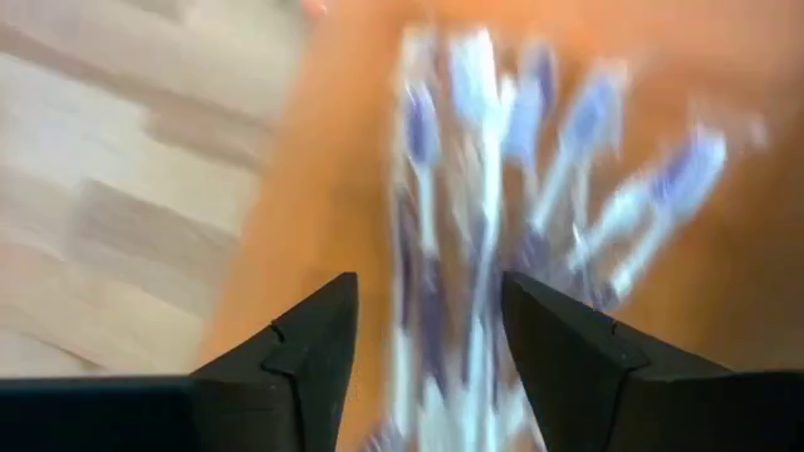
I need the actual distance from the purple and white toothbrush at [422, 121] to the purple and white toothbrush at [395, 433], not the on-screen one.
The distance is about 0.143m.
